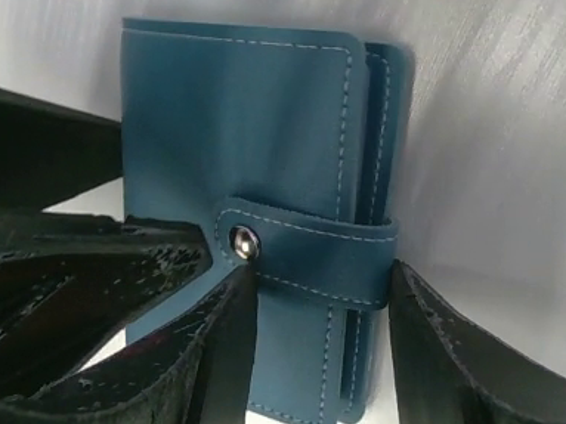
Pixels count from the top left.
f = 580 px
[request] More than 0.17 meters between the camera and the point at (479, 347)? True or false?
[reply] False
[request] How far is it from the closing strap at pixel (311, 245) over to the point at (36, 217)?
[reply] 0.060 meters
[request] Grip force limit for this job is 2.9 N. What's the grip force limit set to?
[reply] 2.9 N
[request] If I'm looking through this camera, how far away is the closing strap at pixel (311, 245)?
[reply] 0.140 meters
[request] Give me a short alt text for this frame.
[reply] Black gripper fingers at a stitched blue wallet
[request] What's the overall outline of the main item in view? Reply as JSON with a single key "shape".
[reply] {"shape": "rectangle with rounded corners"}
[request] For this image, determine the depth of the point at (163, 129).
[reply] 0.158 meters
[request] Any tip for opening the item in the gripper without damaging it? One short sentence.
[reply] Hold the body steady and gently pull the strap up near the snap.
